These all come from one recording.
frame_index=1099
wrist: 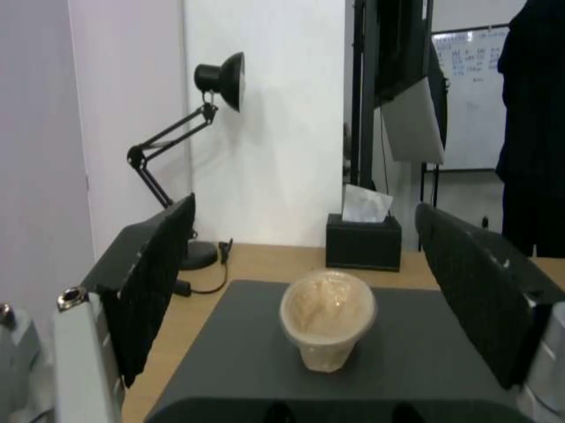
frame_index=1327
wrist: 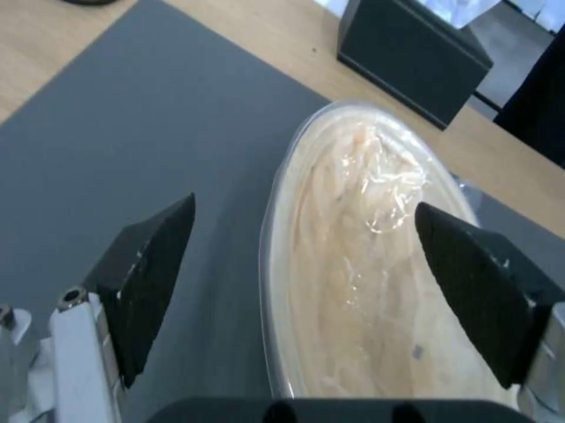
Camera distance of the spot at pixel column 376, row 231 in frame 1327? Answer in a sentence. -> From the lens, the spot at pixel column 376, row 231 in frame 1327 is about 8.8 inches away.
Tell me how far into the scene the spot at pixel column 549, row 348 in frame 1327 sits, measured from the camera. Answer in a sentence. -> From where the picture was taken, the spot at pixel column 549, row 348 in frame 1327 is about 2.9 inches away.
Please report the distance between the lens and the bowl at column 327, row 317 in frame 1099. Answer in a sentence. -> From where the picture was taken, the bowl at column 327, row 317 in frame 1099 is about 21.0 inches away.
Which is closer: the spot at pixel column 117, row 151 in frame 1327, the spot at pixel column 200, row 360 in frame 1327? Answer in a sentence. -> In the comparison between the spot at pixel column 117, row 151 in frame 1327 and the spot at pixel column 200, row 360 in frame 1327, the closer to the camera is the spot at pixel column 200, row 360 in frame 1327.
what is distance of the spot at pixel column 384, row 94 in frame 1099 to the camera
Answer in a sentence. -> Seen from the camera, the spot at pixel column 384, row 94 in frame 1099 lies at a depth of 38.7 inches.
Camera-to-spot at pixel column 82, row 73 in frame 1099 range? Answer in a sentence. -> The scene depth at the spot at pixel column 82, row 73 in frame 1099 is 39.4 inches.
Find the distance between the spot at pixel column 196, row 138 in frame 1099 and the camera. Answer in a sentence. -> The distance between the camera and the spot at pixel column 196, row 138 in frame 1099 comes out to 39.4 inches.
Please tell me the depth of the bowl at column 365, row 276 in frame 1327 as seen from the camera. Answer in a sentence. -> The bowl at column 365, row 276 in frame 1327 is at a depth of 8.1 inches.
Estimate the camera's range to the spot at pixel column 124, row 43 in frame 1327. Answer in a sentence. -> As far as I can tell, the spot at pixel column 124, row 43 in frame 1327 is 10.3 inches from the camera.
